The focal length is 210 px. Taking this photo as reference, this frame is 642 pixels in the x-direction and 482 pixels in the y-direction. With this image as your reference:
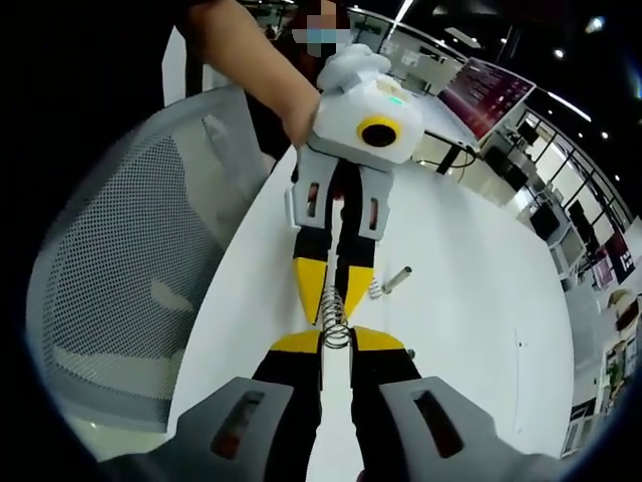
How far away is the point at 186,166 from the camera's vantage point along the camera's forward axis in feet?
0.66

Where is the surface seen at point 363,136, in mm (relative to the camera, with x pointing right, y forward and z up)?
(21, 125, 65)

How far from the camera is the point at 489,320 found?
295 millimetres

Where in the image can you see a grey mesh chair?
(131, 262)

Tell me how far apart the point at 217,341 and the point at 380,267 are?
0.24 meters

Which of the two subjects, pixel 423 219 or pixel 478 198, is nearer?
pixel 423 219

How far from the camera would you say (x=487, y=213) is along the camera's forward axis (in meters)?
0.53

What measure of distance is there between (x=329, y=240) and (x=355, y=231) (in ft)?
0.08

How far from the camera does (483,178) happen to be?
3007 mm

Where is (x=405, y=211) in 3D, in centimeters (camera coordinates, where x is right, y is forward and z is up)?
(14.9, 40.1, 5.0)

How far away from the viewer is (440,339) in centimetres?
25.5

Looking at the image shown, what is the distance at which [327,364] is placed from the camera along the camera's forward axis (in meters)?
0.21

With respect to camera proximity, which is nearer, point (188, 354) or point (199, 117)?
point (188, 354)

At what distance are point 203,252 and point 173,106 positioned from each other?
0.620 feet

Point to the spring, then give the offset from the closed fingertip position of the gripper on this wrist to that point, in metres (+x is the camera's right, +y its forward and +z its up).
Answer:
(333, 320), offset (-0.002, 0.002, 0.009)

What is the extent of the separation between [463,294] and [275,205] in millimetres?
357

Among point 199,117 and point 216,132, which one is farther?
point 216,132

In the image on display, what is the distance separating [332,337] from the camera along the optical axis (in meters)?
0.12

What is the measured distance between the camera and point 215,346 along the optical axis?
183mm
